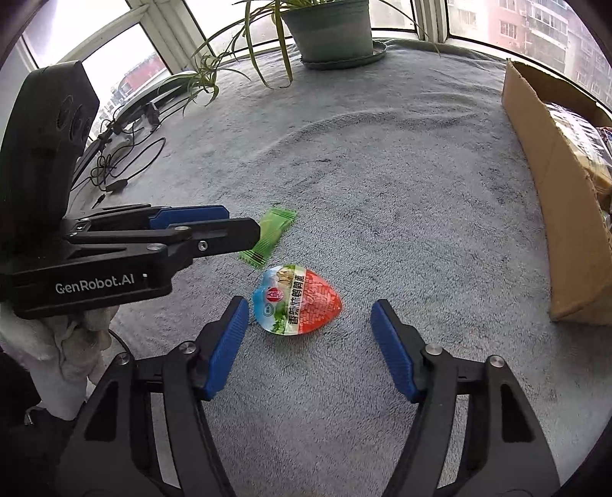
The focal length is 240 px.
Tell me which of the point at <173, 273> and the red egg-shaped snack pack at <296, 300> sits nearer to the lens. The point at <173, 273>
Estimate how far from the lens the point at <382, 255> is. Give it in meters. About 0.135 m
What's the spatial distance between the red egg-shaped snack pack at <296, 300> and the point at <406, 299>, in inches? About 2.4 in
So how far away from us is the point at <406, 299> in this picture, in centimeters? About 11.9 cm
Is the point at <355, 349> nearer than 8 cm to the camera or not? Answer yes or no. No
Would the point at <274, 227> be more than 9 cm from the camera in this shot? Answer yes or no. Yes
